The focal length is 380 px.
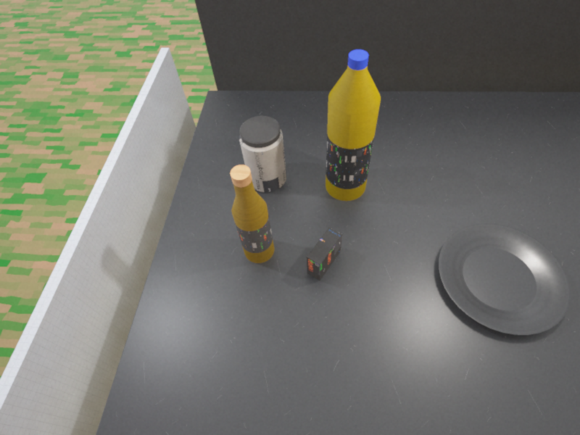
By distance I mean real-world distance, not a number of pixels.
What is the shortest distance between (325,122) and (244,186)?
0.458 m

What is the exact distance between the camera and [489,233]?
727 millimetres

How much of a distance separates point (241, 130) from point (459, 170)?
48.8cm

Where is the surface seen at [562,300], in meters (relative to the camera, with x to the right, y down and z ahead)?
(0.464, 0.141, 0.640)

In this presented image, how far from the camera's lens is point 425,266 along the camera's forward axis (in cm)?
71.0

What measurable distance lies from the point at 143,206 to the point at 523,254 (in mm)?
794

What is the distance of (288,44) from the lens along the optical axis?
1035 mm

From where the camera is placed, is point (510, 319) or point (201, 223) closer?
point (510, 319)

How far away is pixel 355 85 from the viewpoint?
0.596 m

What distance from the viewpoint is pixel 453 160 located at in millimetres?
856

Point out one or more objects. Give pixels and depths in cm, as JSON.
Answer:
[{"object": "bottle", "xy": [251, 217], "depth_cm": 61.4}, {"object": "box", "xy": [324, 254], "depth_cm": 66.3}, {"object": "jar", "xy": [264, 152], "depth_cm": 72.8}]

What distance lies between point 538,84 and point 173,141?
103.6 cm

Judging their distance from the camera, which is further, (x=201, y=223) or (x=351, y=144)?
(x=201, y=223)

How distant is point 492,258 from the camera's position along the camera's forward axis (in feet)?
2.319

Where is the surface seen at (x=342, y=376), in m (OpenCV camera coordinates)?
(0.085, 0.256, 0.607)

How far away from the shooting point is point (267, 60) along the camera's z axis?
3.544 feet

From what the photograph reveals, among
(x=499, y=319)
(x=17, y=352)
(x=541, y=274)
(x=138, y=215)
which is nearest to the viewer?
(x=17, y=352)

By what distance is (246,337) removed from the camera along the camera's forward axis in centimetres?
65.2
